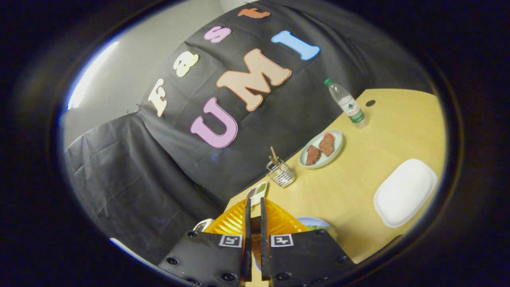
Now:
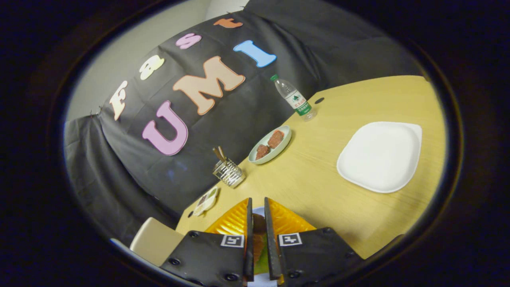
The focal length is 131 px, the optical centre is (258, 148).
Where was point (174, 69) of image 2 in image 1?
[212, 64]
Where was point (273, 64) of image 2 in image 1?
[318, 57]
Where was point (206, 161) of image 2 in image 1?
[256, 154]
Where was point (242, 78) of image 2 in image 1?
[288, 72]
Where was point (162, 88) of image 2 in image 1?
[204, 84]
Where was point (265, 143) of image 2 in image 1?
[316, 145]
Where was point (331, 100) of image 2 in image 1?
[383, 106]
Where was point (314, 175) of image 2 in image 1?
[355, 196]
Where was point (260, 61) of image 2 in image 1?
[303, 53]
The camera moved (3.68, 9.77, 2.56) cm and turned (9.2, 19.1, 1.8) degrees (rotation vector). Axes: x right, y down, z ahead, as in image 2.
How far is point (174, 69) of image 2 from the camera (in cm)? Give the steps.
In image 1: (212, 64)
Lens distortion: too large to triangulate
Depth by eye ~ 61.9 cm
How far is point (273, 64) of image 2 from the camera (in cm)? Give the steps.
In image 1: (318, 57)
Lens distortion: too large to triangulate
Depth by eye ~ 72.7 cm
